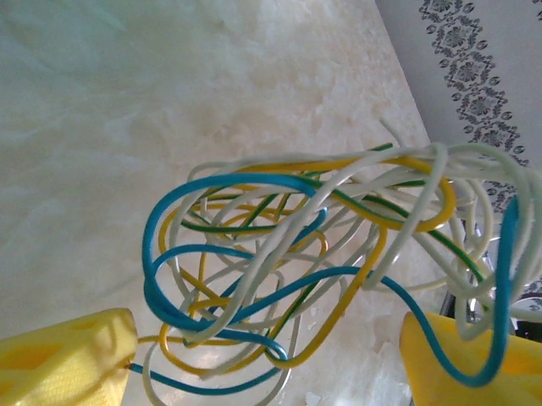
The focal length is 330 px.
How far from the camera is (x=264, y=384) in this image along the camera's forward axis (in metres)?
0.193

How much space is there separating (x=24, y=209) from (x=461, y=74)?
2.065ft

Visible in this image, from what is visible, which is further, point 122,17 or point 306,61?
point 306,61

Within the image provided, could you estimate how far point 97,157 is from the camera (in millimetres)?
156

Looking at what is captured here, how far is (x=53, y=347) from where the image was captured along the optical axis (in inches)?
2.81

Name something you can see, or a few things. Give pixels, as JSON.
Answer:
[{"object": "cables", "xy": [322, 255]}]

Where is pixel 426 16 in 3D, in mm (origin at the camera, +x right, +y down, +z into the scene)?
(266, -313, 544)

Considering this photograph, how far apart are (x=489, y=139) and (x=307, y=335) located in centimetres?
51.9

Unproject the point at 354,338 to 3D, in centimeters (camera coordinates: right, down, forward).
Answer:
(7.1, 10.6, 26.5)

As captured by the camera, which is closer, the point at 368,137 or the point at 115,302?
the point at 115,302

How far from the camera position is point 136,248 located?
6.26 inches

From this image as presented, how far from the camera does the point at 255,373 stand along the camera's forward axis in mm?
190

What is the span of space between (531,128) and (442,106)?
0.444 ft

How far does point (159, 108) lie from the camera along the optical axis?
0.612 ft

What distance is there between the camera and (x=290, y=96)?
0.283 meters

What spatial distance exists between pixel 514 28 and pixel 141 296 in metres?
0.621

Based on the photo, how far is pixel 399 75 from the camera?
50.7cm

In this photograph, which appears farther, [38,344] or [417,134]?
[417,134]
